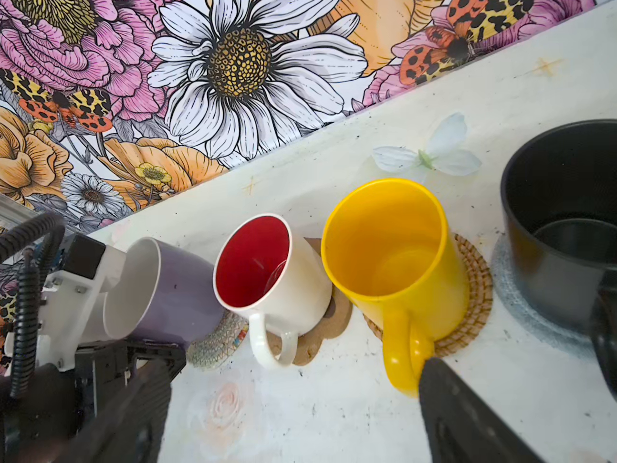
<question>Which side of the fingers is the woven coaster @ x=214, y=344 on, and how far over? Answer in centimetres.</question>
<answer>8.4 centimetres left</answer>
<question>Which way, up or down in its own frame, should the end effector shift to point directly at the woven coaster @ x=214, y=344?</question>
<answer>Down</answer>
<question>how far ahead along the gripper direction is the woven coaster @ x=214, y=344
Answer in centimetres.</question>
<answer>Roughly 18.5 centimetres</answer>
